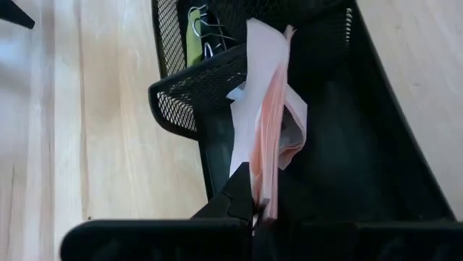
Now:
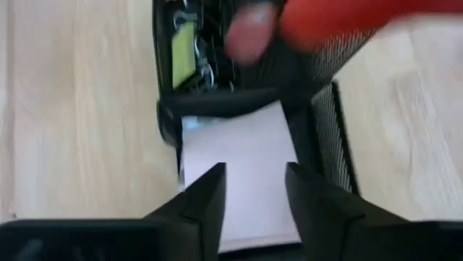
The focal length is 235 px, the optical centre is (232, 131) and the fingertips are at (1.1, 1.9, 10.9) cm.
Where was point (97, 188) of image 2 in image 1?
[142, 189]
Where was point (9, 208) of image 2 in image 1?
[87, 210]
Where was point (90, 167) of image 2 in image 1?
[135, 170]
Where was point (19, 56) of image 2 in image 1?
[86, 88]
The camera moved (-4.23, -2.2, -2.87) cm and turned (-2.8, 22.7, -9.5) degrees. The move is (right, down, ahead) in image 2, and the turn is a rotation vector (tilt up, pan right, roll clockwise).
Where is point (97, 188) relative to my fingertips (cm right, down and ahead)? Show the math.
In image 1: (142, 189)
Lens distortion: small
Without the rotation = (142, 189) rotated by (2.8, -22.7, 9.5) degrees = (-1, 163)
Disparity in x = -1 - 97 = -98 px
Pixels from centre = -1 - 232 = -233 px
Depth = (focal length · move right - pixels from centre · move ahead) / disparity = (235 · (-4.23) - (-233) · (-2.87)) / (-98) = (-994.05 - 668.71) / (-98) = -1662.76 / (-98) = 17.0 cm
Right of the camera = (x - centre x) · depth / focal length = (97 - 232) · 17.0 / 235 = -9.8 cm
Down from the camera = (y - centre y) · depth / focal length = (188 - 131) · 17.0 / 235 = 4.1 cm
Offset = (right, down, depth) - fingertips = (-9.8, 4.1, 17.0) - (1.1, 1.9, 10.9) = (-10.9, 2.2, 6.1) cm
If I closed now, would that point be between the fingertips? no
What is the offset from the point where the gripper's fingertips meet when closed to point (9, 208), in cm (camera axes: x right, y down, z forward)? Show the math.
In image 1: (87, 210)
Lens distortion: small
Without the rotation = (87, 210) rotated by (2.8, -22.7, 9.5) degrees = (-109, 185)
Disparity in x = -109 - 9 = -118 px
Pixels from centre = -109 - 232 = -341 px
Depth = (focal length · move right - pixels from centre · move ahead) / disparity = (235 · (-4.23) - (-341) · (-2.87)) / (-118) = (-994.05 - 978.67) / (-118) = -1972.72 / (-118) = 16.7 cm
Right of the camera ≈ -16.1 cm
Down from the camera ≈ 5.5 cm
Offset = (right, down, depth) - fingertips = (-16.1, 5.5, 16.7) - (1.1, 1.9, 10.9) = (-17.2, 3.6, 5.8) cm
If I closed now, would that point be between the fingertips? no
